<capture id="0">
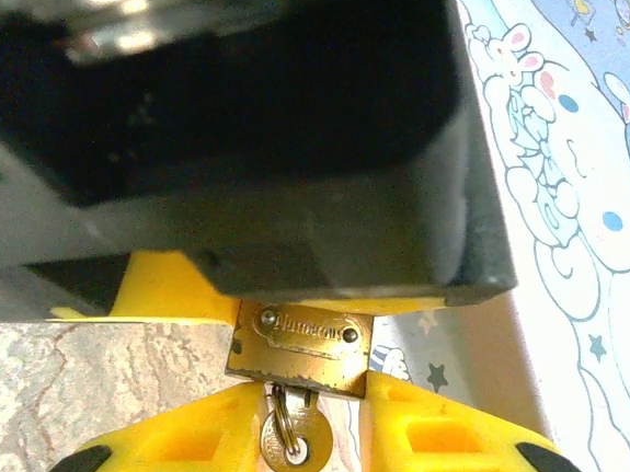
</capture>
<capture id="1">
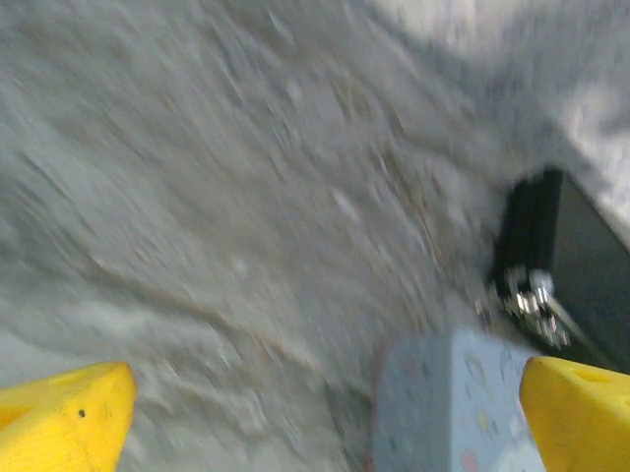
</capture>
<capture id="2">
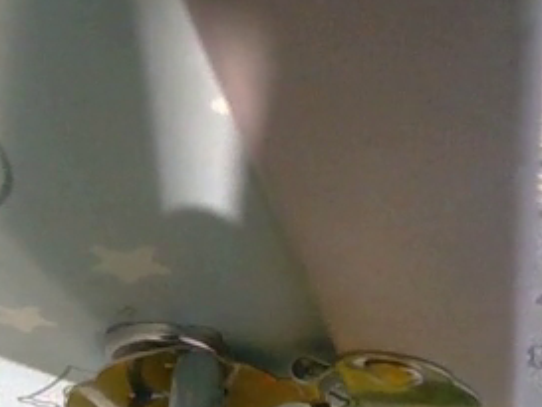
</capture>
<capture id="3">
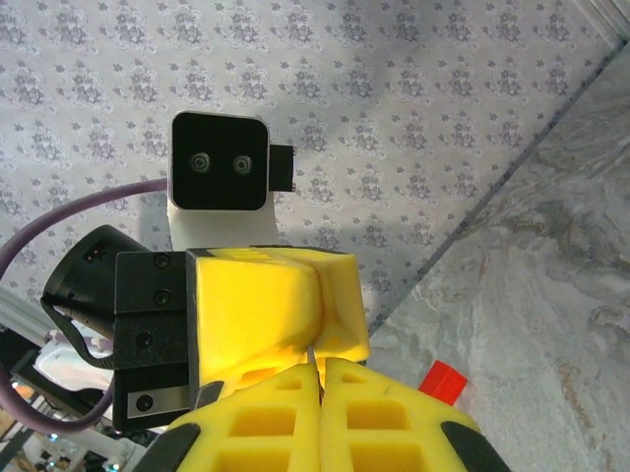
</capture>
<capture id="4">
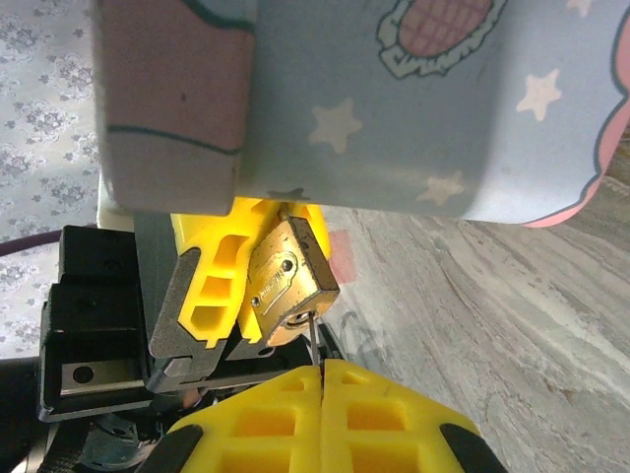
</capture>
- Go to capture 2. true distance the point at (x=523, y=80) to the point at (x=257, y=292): 3.3 centimetres.
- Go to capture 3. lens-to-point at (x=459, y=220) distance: 70.3 centimetres.
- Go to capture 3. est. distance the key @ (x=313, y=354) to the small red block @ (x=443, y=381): 38.4 centimetres.
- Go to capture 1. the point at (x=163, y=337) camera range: 22.1 centimetres.
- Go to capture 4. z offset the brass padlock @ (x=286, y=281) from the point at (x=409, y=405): 3.6 centimetres.
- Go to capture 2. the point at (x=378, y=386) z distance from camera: 8.2 centimetres.
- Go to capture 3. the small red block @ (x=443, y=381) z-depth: 42.8 centimetres.
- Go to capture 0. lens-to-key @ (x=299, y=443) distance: 8.5 centimetres.
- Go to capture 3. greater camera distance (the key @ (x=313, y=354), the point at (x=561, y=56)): The point at (x=561, y=56).
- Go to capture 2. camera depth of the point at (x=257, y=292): 7.2 centimetres.
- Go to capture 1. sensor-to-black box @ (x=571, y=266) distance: 39.1 centimetres.
